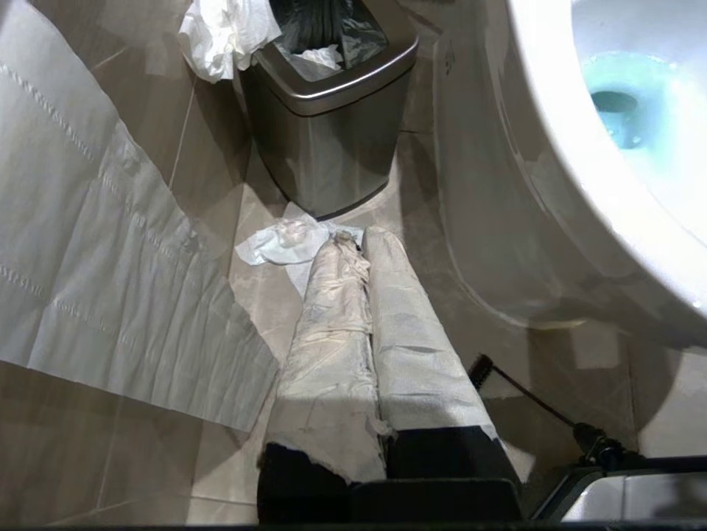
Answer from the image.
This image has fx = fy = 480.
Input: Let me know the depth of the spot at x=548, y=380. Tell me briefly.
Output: 75.2 cm.
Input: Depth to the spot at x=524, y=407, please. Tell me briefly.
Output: Estimated at 73.6 cm.
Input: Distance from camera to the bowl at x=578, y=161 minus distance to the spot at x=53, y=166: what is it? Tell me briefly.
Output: Roughly 20.7 cm farther from the camera.
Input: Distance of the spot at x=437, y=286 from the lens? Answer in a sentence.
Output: That's 79.6 cm.
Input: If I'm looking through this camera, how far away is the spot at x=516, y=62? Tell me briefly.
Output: About 40.2 cm from the camera.
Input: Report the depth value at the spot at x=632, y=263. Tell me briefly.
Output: Somewhere near 33.7 cm.
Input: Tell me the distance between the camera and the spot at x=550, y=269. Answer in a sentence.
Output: It's about 61.7 cm away.
